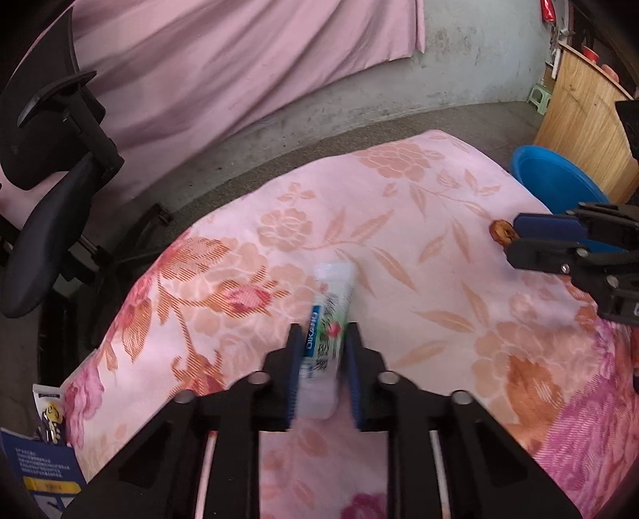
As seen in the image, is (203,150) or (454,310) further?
(203,150)

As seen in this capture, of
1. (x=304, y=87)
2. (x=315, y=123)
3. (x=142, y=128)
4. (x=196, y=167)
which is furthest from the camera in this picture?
(x=315, y=123)

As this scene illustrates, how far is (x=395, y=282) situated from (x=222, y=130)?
831 mm

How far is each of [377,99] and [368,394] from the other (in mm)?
1244

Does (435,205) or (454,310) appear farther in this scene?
(435,205)

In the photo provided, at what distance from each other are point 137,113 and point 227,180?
0.507 metres

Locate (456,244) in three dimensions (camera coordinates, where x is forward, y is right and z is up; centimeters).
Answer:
(11.9, 7.4, 1.3)

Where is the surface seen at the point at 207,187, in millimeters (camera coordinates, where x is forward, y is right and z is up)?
(913, -475, 344)

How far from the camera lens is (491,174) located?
0.140 metres

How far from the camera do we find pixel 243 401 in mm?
66

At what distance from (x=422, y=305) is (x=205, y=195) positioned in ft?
3.366

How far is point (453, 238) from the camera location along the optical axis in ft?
0.397

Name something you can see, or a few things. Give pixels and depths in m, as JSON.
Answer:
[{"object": "pink floral cloth", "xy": [399, 224], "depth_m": 0.128}]

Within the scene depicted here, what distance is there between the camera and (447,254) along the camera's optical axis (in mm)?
117

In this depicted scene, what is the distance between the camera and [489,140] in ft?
3.184

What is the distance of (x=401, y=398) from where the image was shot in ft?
0.211

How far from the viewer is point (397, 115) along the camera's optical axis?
1.068m

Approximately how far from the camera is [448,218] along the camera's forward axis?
12.8 centimetres
